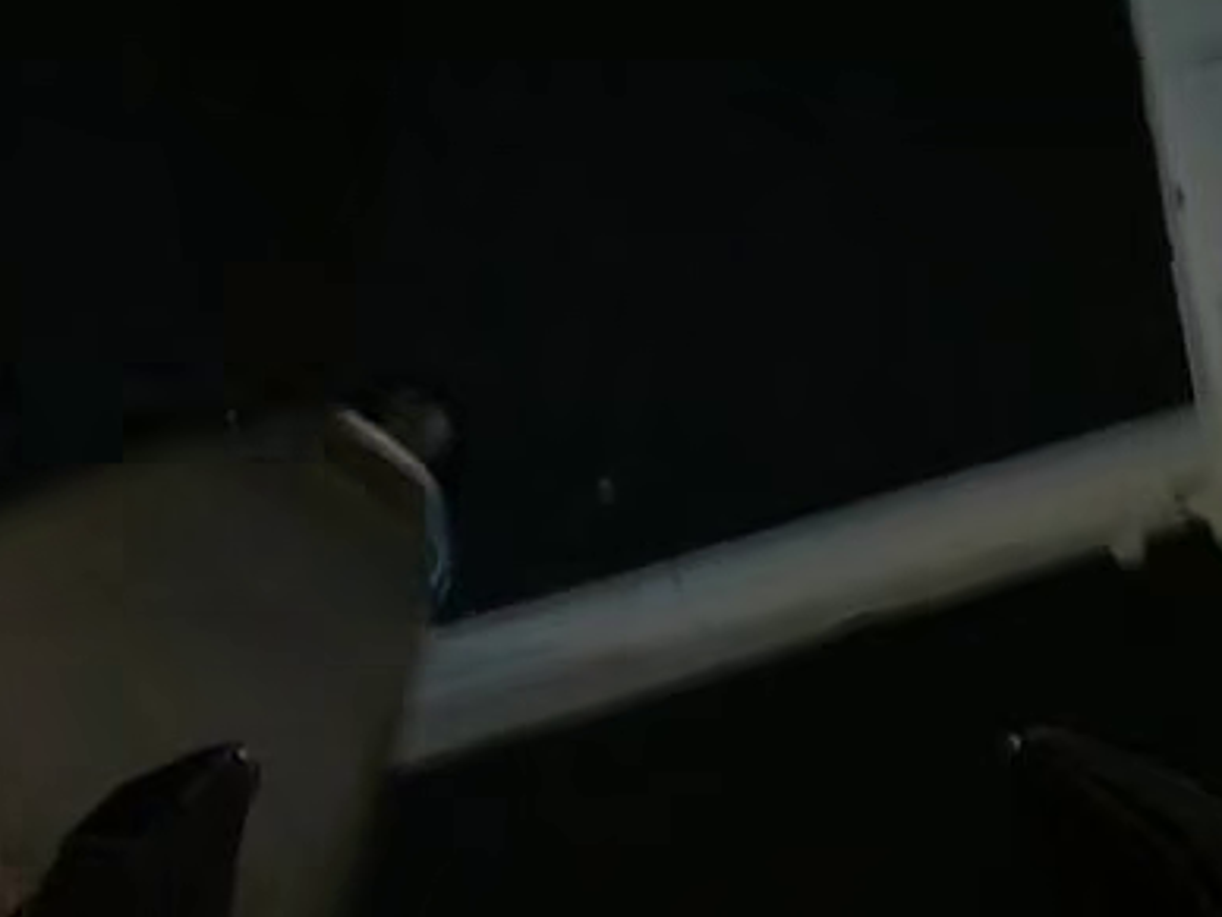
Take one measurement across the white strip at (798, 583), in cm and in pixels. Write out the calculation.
Real size ~ 5.6 cm
Endpoints: (782, 529), (815, 637)
Apparent size = sqrt((815 - 782)**2 + (637 - 529)**2) = 113 px
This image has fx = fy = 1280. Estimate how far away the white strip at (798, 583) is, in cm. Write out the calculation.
Depth = focal length * real size / apparent size = 1280 * 5.6 / 113 = 63.4 cm
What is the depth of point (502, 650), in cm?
62.4
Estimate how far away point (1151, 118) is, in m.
0.60
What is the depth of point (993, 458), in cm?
63.3
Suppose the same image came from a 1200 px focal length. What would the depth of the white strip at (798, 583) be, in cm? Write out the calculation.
Depth = focal length * real size / apparent size = 1200 * 5.6 / 113 = 59.5 cm
